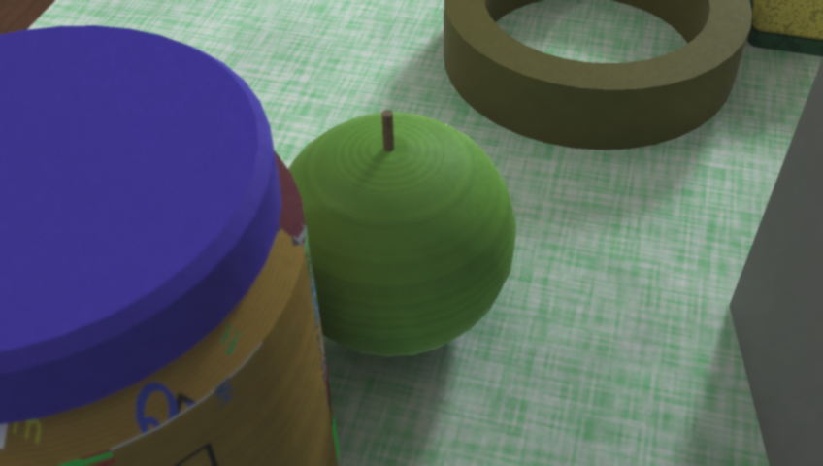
**Question:** Pixel column 625, row 52 vs pixel column 185, row 384, which is nearer the lens?
**Answer:** pixel column 185, row 384

**Question:** Pixel column 12, row 289 vs pixel column 329, row 349, which is nearer the lens?
**Answer:** pixel column 12, row 289

**Question:** Pixel column 716, row 385 vs pixel column 678, row 67, which is nearer the lens?
**Answer:** pixel column 716, row 385

**Question:** camera to pixel column 812, row 155 distance pls
(Unit: centimeters) Leave out the unit.
**Answer:** 19.0

**Question:** In the actual world, pixel column 185, row 384 is how far from pixel column 329, row 349 (centimeters)? Leave out the unit.
**Answer:** 10.6

